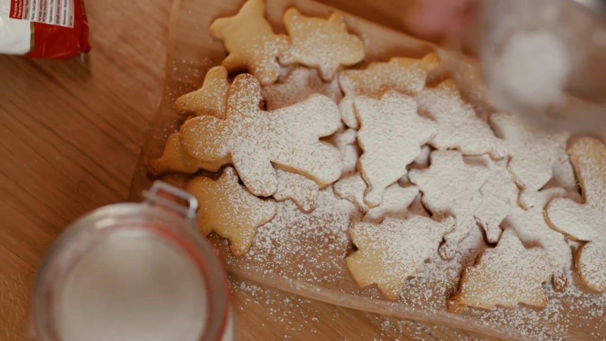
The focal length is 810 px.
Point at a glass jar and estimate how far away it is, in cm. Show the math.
Position in the image: (133, 276)
Edges: (33, 291), (220, 264)
Size in pixels = sqrt((220 - 33)^2 + (291 - 264)^2) = 189 px
Physical size: about 10.1 cm
Distance from the camera = focal length * physical size / size in pixels = 810 * 10.1 / 189 = 43.3 cm
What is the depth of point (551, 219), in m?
0.531
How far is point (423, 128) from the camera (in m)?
0.526
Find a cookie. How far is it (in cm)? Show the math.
Position in the image: (268, 138)
Edges: (182, 129), (338, 151)
Size in pixels = sqrt((338 - 182)^2 + (151 - 129)^2) = 158 px
Physical size: about 10.0 cm
Distance from the camera = focal length * physical size / size in pixels = 810 * 10.0 / 158 = 51.3 cm
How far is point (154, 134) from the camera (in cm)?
53.2
